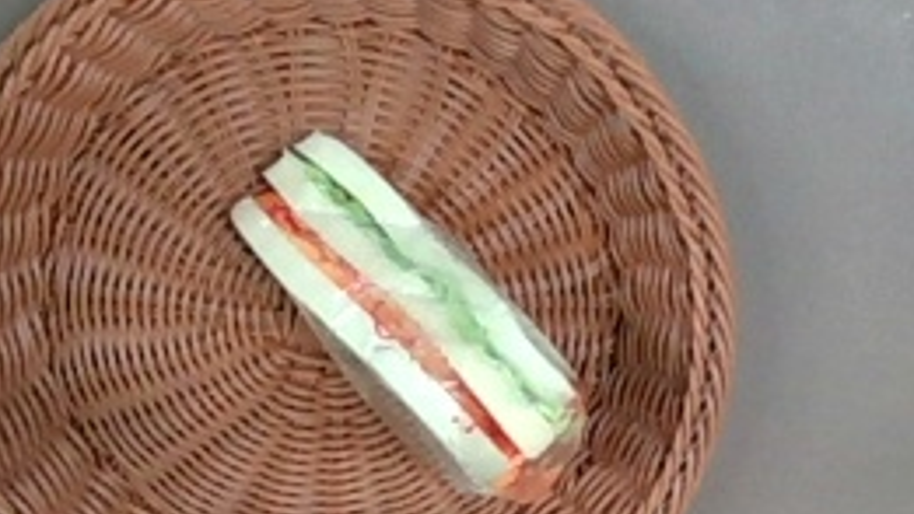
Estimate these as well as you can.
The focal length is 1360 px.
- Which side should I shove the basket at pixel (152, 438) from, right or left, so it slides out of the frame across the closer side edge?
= right
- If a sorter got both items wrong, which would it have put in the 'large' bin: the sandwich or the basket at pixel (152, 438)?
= the sandwich
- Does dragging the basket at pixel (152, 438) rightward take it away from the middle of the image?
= no
